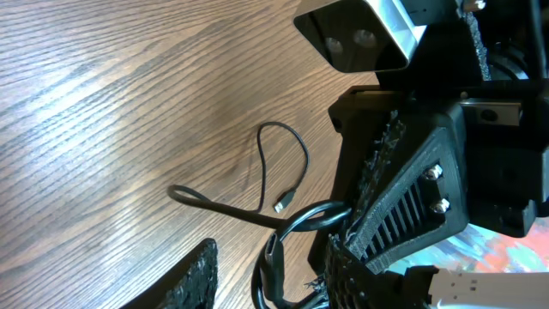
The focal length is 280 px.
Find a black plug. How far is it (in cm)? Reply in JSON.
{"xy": [285, 200], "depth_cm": 42.3}
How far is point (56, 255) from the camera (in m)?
0.24
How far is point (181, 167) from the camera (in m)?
0.32
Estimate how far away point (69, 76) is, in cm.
25.0
